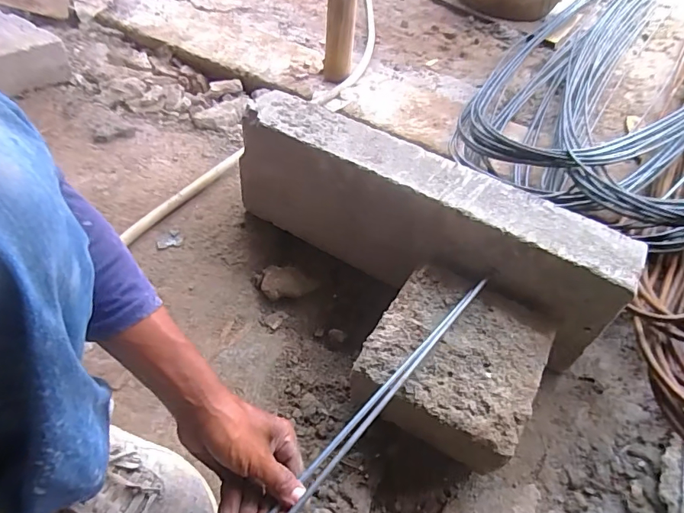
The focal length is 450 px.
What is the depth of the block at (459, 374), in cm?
59.2
